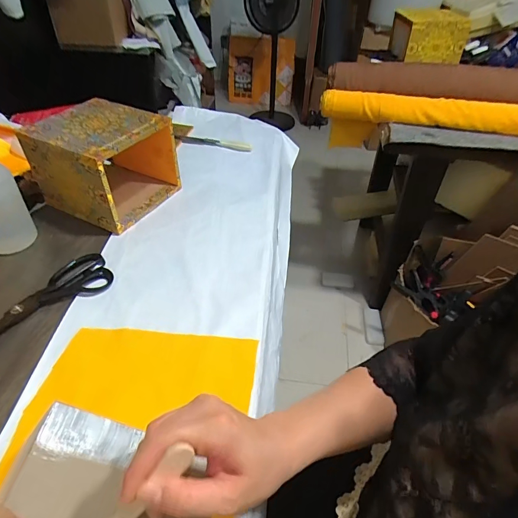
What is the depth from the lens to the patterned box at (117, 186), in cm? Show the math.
Edge pixels: (35, 179), (171, 122)
True size across the view ≈ 26.5 cm
Size in the image = √((171 − 35)² + (179 − 122)²) = 147 px
Focal length ≈ 370 px
Distance = focal length × true size ÷ size in the image = 370 × 26.5 ÷ 147 = 66.7 cm
